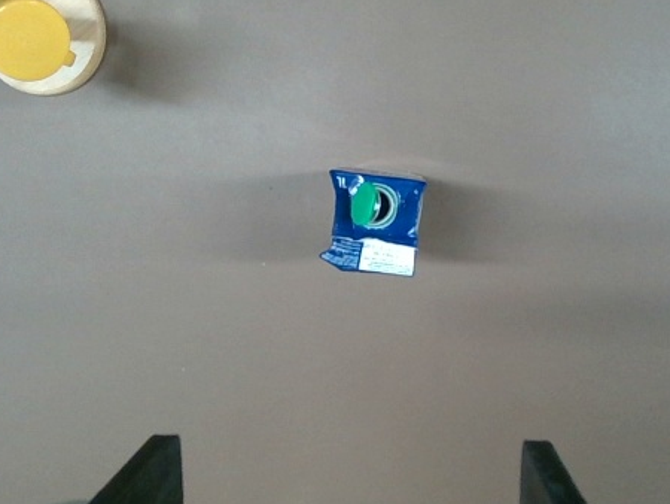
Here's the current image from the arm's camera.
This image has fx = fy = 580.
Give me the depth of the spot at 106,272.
65.8 centimetres
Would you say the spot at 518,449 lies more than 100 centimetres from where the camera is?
No
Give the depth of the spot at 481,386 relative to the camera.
63.0 centimetres
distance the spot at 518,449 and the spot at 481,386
8.7 centimetres
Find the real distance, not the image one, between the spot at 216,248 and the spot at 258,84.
17.9 centimetres
